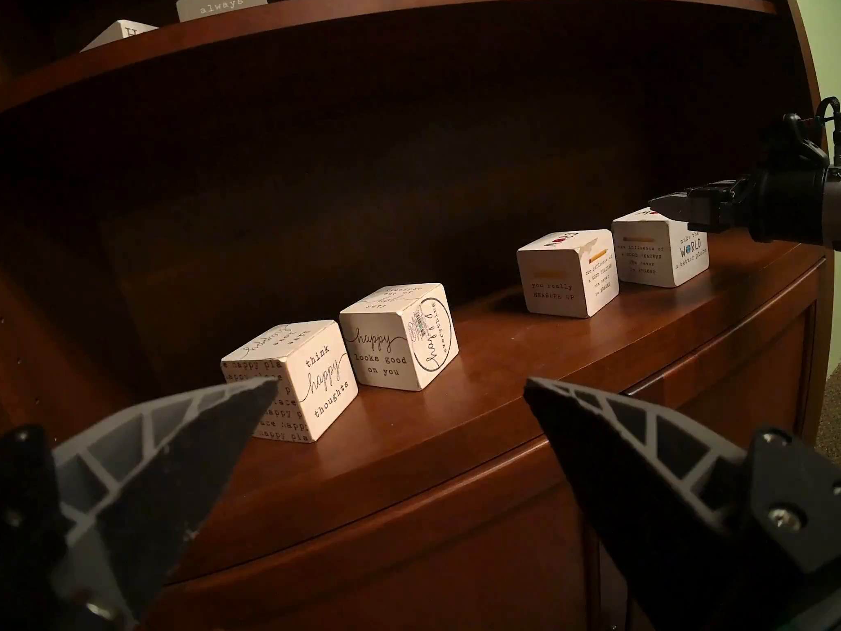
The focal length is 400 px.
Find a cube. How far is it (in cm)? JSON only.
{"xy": [306, 355], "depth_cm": 31.6}
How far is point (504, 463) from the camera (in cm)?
28.9
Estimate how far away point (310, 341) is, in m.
0.32
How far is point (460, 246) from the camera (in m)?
0.59
